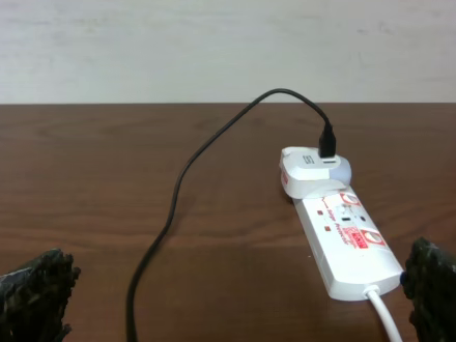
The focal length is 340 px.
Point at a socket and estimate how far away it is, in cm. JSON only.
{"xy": [346, 240], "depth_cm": 29.3}
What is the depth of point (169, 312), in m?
0.259
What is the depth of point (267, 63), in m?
0.597
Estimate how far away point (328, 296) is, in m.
0.272
